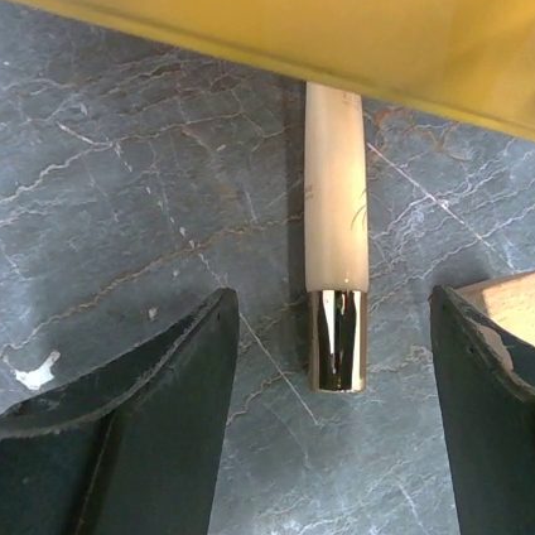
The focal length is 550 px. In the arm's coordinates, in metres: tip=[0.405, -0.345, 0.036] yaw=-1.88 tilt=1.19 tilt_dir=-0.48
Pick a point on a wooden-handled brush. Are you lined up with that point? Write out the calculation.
Wooden-handled brush: at (337, 207)
Going straight down, the gripper lands at: (333, 301)
Gap right in the image ≈ 0.003 m
Gap up in the image ≈ 0.028 m
Image right, in the arm's axes = (cos(yaw), sin(yaw)) = (cos(-1.88), sin(-1.88)) = (-0.304, -0.953)
Image up, in the arm's axes = (-sin(yaw), cos(yaw)) = (0.953, -0.304)
Move = gap right × image right + gap up × image up = 0.003 × (-0.304, -0.953) + 0.028 × (0.953, -0.304) = (0.026, -0.011) m
Target = tip + move = (0.405, -0.345) + (0.026, -0.011) = (0.431, -0.356) m
Length of the move = √(0.026² + (-0.011)²) = 0.028 m
Lined up (within 0.02 m)? 0.028 ≥ 0.02, so no
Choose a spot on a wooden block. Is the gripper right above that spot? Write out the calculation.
Wooden block: at (516, 308)
Going straight down, the gripper lands at: (333, 301)
Gap right in the image ≈ 0.059 m
Gap up in the image ≈ 0.001 m
Image right, in the arm's axes = (cos(yaw), sin(yaw)) = (cos(-1.88), sin(-1.88)) = (-0.304, -0.953)
Image up, in the arm's axes = (-sin(yaw), cos(yaw)) = (0.953, -0.304)
Move = gap right × image right + gap up × image up = 0.059 × (-0.304, -0.953) + 0.001 × (0.953, -0.304) = (-0.017, -0.057) m
Target = tip + move = (0.405, -0.345) + (-0.017, -0.057) = (0.388, -0.402) m
Length of the move = √((-0.017)² + (-0.057)²) = 0.059 m
Lined up (within 0.02 m)? 0.059 ≥ 0.02, so no
